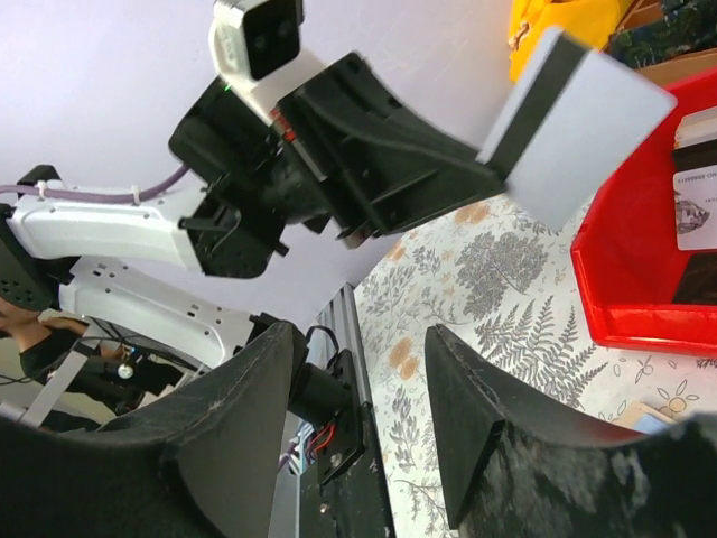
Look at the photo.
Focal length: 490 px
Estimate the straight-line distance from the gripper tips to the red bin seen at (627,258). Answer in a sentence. The Euclidean distance from the gripper fingertips to the red bin is 0.248 metres.
